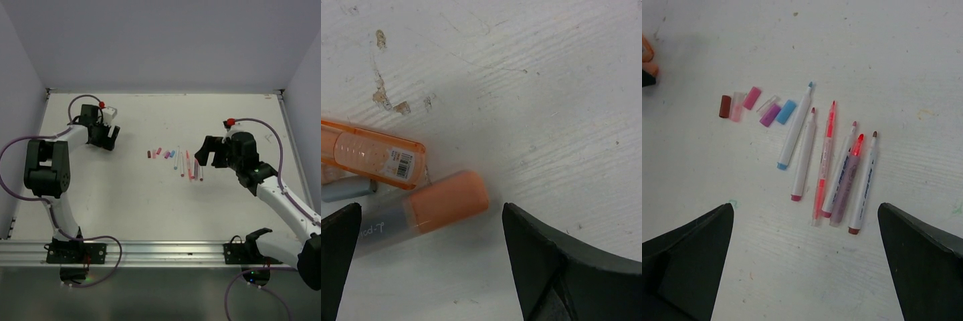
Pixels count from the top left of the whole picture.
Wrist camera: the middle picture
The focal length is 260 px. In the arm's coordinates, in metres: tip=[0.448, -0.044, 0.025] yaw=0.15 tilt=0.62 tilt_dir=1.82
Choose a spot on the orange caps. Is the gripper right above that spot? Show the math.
Orange caps: at (448, 201)
Where the gripper would land: (435, 205)
Gap right in the picture ≈ 0.009 m
Gap up in the picture ≈ 0.004 m
Picture right, in the arm's axes = (cos(yaw), sin(yaw)) = (cos(0.15), sin(0.15)) = (0.989, 0.149)
Picture up, in the arm's axes = (-sin(yaw), cos(yaw)) = (-0.149, 0.989)
Move = gap right * picture right + gap up * picture up = 0.009 * (0.989, 0.149) + 0.004 * (-0.149, 0.989) = (0.008, 0.005) m
Goal = tip + move = (0.448, -0.044) + (0.008, 0.005) = (0.456, -0.039) m
Distance to move = sqrt(0.008^2 + 0.005^2) = 0.009 m
Lined up (within 0.02 m)? 0.009 < 0.02, so yes
